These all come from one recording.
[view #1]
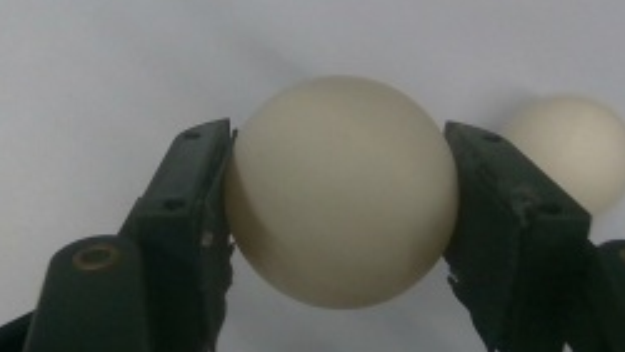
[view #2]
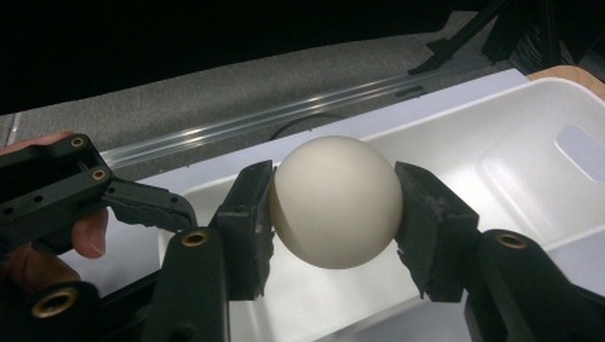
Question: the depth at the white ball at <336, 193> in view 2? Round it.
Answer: Roughly 9 centimeters from the viewpoint.

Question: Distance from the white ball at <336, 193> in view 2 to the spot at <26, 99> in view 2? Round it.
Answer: Roughly 139 centimeters in a straight line.

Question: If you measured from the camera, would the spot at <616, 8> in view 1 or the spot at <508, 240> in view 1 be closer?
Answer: Looks like the spot at <508, 240> in view 1.

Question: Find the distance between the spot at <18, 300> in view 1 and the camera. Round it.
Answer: I'd estimate 16 centimeters.

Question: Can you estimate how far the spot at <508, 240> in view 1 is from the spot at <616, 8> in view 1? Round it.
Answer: About 20 centimeters.

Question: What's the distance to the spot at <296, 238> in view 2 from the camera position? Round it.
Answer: It's about 9 centimeters away.

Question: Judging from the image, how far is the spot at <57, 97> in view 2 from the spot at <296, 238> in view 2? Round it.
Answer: The distance is about 135 centimeters.

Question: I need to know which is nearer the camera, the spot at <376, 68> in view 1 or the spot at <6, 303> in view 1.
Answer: It looks like the spot at <6, 303> in view 1 is nearer.

